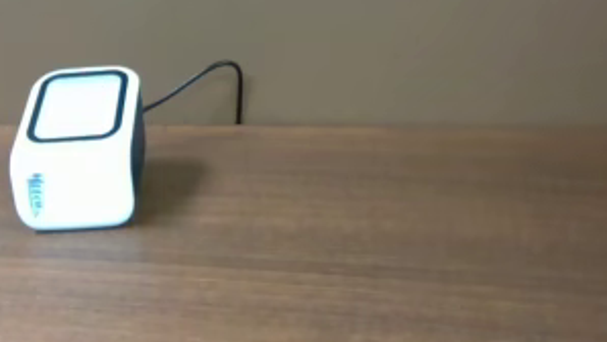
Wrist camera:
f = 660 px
In camera coordinates, the spot at pixel 159,112 has a depth of 65.2 cm.
The distance separating the spot at pixel 159,112 and the spot at pixel 9,104 is roughly 16.4 cm.
Ranking the spot at pixel 1,255 and the spot at pixel 9,104 by depth, the farther comes out as the spot at pixel 9,104.
